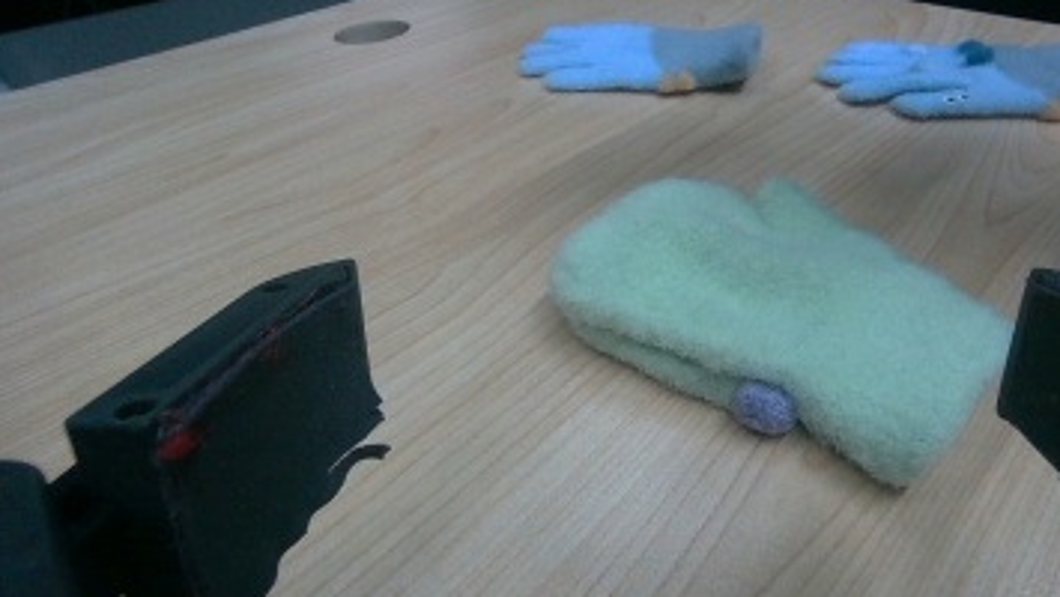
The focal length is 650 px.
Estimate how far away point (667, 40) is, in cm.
34.9
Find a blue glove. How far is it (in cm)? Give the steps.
Pixel: (589, 58)
Endpoints: (521, 59), (756, 59)
Size in pixels = 756 - 521 = 235 px
Actual size ≈ 12.8 cm
Depth = focal length * actual size / size in pixels = 650 * 12.8 / 235 = 35.4 cm
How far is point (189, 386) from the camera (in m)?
0.057
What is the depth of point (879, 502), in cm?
14.2
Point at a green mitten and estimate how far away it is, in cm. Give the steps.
Pixel: (753, 302)
Endpoints: (599, 217), (967, 408)
Size in pixels = sqrt((967 - 599)^2 + (408 - 217)^2) = 415 px
Actual size ≈ 10.4 cm
Depth = focal length * actual size / size in pixels = 650 * 10.4 / 415 = 16.3 cm
